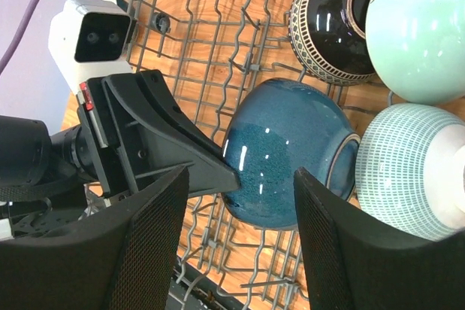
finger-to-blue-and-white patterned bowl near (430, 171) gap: 135 mm.
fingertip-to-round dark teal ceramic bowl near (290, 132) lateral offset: Right: 30 mm.
